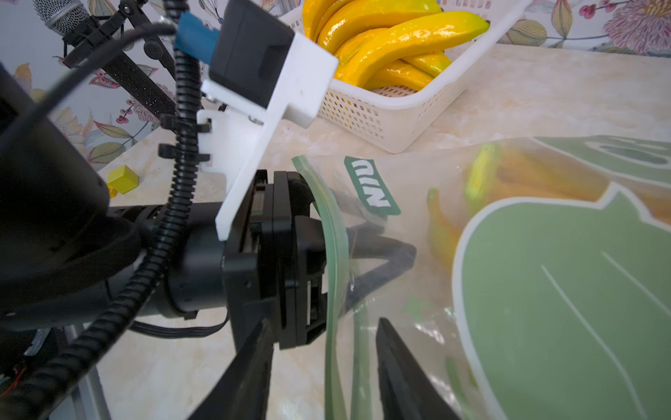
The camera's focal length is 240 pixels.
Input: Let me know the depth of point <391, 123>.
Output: 265mm.
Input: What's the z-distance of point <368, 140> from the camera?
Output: 342mm.
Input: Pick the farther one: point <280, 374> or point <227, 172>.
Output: Point <280, 374>.
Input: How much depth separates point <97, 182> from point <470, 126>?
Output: 231mm.
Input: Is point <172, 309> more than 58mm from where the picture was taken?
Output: Yes.
